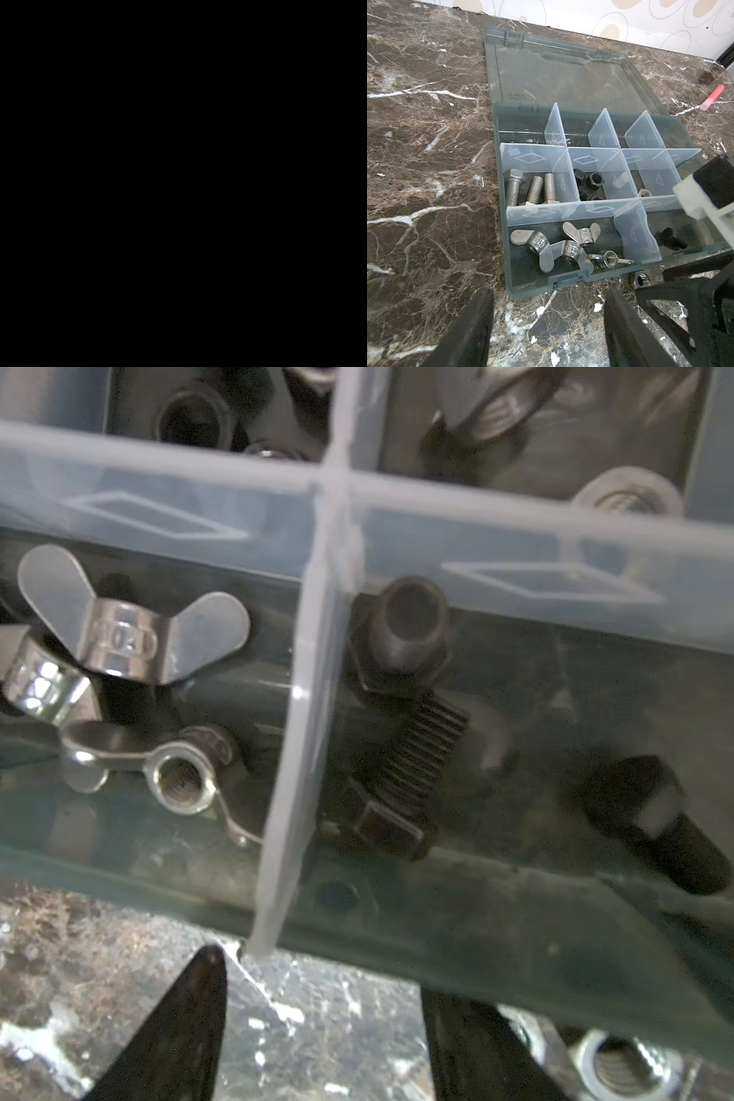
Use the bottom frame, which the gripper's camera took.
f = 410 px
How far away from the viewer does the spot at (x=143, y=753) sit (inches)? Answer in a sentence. From where the picture was taken, the spot at (x=143, y=753) is about 3.6 in away.
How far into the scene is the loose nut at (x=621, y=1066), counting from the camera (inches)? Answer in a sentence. In this image, the depth of the loose nut at (x=621, y=1066) is roughly 4.5 in.
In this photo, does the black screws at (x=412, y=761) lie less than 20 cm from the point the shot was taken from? Yes
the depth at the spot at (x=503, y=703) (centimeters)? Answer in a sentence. The z-distance from the camera to the spot at (x=503, y=703) is 11.0 cm.
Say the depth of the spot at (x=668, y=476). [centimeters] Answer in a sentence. The distance between the lens and the spot at (x=668, y=476) is 10.5 cm.
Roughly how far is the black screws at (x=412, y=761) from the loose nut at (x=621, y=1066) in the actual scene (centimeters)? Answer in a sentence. The black screws at (x=412, y=761) and the loose nut at (x=621, y=1066) are 9.3 cm apart.
